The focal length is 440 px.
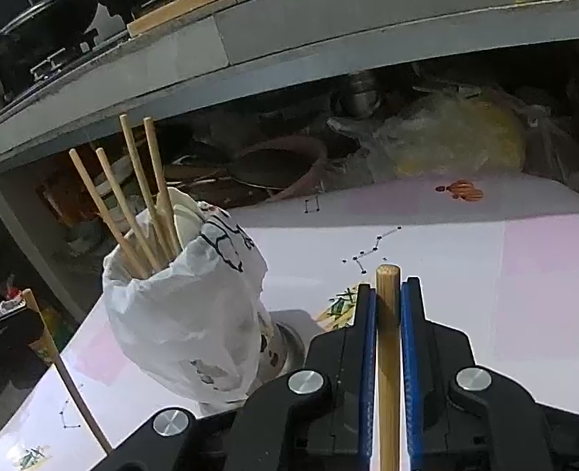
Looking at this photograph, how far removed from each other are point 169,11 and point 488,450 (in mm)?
477

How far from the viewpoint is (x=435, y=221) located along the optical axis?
1.561ft

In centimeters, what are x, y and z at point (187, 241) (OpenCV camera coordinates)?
(-7.4, 0.6, 31.2)

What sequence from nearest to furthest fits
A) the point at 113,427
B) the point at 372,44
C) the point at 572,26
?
the point at 572,26 < the point at 372,44 < the point at 113,427

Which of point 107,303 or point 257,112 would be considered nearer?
point 107,303

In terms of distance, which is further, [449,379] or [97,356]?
[97,356]

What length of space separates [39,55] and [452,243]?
96.4 centimetres

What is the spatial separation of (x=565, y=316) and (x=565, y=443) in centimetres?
31.2

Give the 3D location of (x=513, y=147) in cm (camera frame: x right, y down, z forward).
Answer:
(29.4, -11.5, 51.9)

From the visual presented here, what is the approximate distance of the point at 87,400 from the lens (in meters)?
0.46

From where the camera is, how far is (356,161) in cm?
71.3

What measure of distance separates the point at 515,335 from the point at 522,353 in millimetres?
20

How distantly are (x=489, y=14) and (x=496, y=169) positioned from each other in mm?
253

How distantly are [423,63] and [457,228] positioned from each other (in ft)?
1.46

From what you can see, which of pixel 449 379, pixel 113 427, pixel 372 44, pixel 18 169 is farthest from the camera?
pixel 18 169

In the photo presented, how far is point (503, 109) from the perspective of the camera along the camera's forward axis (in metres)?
0.54

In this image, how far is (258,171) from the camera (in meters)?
0.79

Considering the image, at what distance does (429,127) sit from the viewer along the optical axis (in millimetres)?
517

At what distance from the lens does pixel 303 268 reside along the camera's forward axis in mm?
505

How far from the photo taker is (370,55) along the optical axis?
1.291ft

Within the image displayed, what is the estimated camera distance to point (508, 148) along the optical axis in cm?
51.6

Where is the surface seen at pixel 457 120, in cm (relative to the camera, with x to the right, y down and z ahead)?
(21.1, -14.6, 51.3)

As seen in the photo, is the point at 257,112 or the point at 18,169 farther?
the point at 18,169
